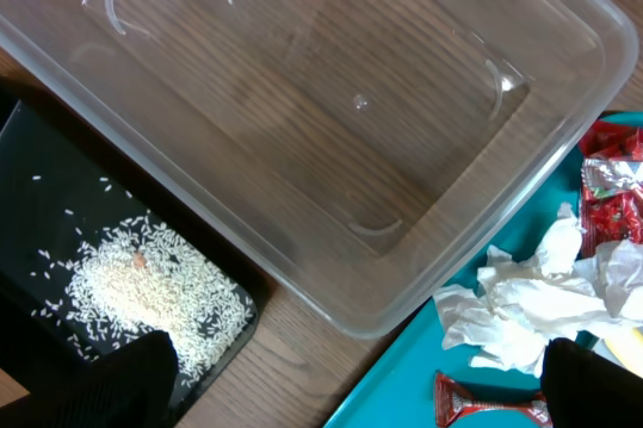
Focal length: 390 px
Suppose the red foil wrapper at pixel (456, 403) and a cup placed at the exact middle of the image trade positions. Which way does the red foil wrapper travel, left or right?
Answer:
left
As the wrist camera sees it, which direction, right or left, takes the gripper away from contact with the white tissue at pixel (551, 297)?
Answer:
left
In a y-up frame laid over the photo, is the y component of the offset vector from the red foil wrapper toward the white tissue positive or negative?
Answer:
positive
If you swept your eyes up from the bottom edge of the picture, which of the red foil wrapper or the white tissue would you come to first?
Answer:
the red foil wrapper
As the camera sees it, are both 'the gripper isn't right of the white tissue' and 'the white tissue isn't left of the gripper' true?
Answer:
yes
